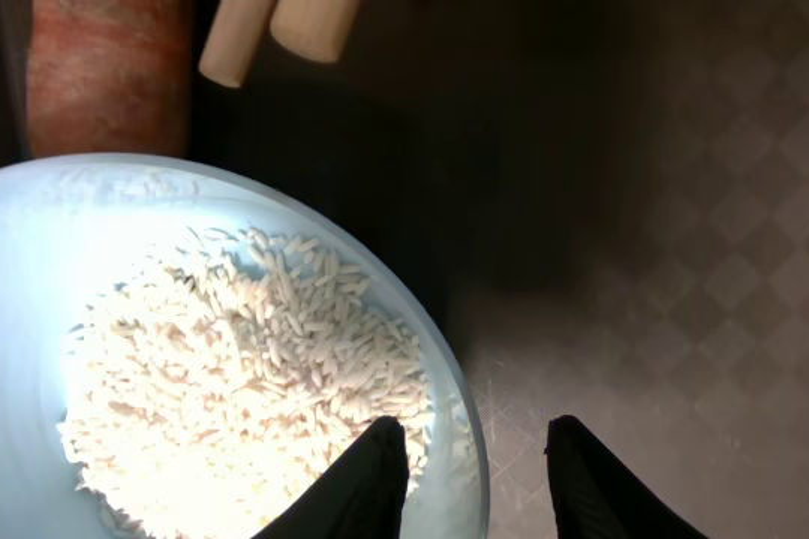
The small orange carrot located at (110, 75) is at a depth of 93 mm.
Before approaching the small orange carrot located at (110, 75), the arm must first move 69 mm left and 65 mm up.
From the current fingertip position, the chopsticks located at (280, 30) is reached by moving 20 mm left, 72 mm up and 12 mm back.
For the jaws to reach the rice located at (228, 373), they need to travel 56 mm left, 0 mm up and 21 mm forward.
